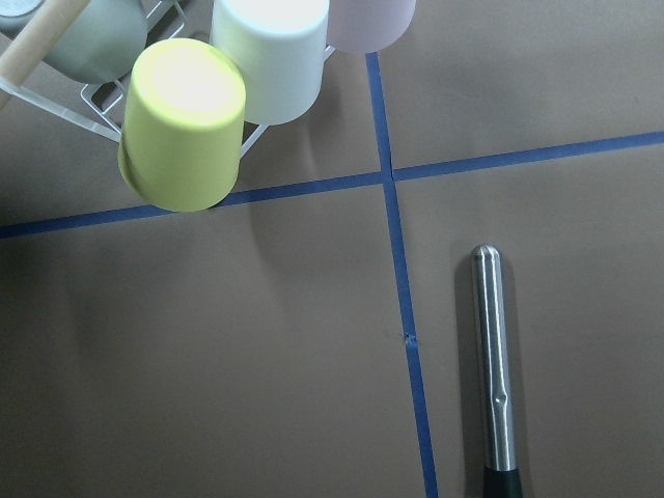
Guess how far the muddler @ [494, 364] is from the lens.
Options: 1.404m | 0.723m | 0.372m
0.372m
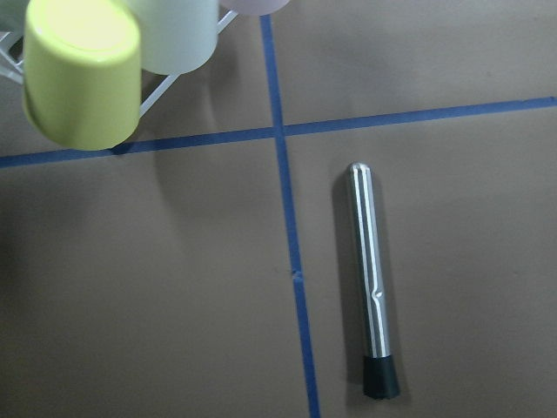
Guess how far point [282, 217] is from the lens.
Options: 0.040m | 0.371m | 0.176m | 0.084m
0.371m
